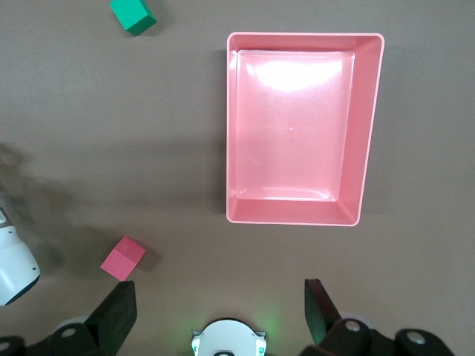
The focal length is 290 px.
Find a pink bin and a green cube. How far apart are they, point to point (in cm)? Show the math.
Pink bin: pixel (302, 89), depth ≈ 54.8 cm
Green cube: pixel (136, 18), depth ≈ 48.4 cm
Difference in the image plane ≈ 31.3 cm
Depth difference = 54.8 - 48.4 = 6.4 cm
Distance = √(difference in the image plane² + depth difference²) = √(31.3² + 6.4²) = 31.9 cm
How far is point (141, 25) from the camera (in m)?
0.508
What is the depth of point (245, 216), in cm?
54.6
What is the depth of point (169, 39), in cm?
53.7
